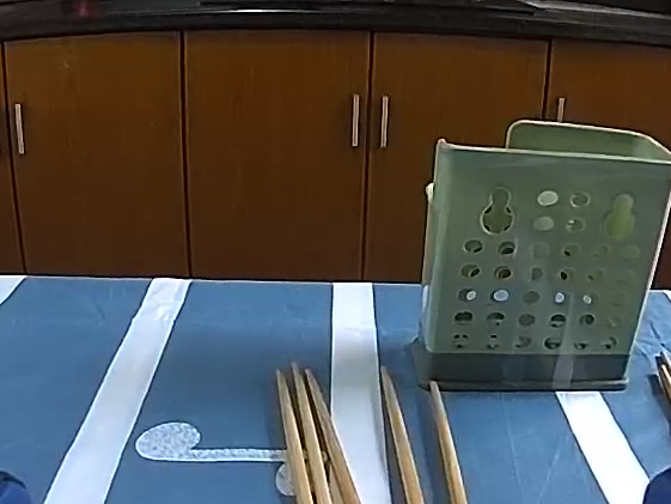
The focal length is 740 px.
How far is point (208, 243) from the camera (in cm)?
159.2
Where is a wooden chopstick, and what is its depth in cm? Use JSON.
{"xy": [446, 443], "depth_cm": 36.7}
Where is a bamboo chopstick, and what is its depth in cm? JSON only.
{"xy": [392, 405], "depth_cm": 40.0}
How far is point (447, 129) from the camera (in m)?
1.53
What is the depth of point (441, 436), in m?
0.37
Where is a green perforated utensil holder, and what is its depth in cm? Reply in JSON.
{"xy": [546, 226], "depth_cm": 38.2}
